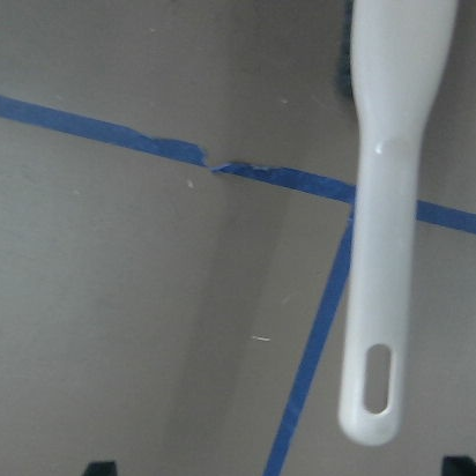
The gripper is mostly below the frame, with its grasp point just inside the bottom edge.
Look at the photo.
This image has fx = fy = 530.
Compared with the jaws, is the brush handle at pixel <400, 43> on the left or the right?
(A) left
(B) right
B
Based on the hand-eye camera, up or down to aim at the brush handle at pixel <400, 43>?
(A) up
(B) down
A
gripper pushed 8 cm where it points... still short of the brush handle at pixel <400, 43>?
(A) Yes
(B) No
B
